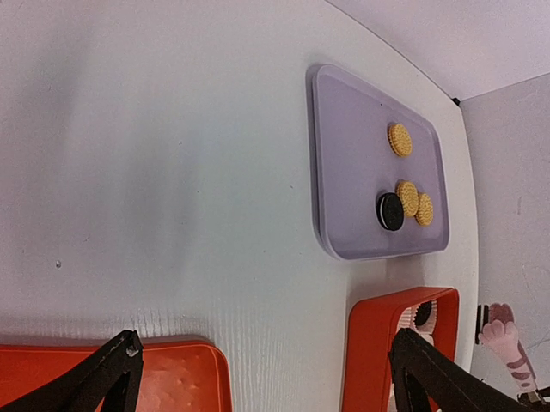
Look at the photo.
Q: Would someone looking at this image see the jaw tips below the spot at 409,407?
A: no
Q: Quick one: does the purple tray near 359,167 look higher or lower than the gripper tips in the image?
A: higher
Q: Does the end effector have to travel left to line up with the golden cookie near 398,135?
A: no
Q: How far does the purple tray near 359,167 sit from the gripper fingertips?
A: 10.5 inches
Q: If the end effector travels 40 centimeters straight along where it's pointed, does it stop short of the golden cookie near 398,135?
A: no
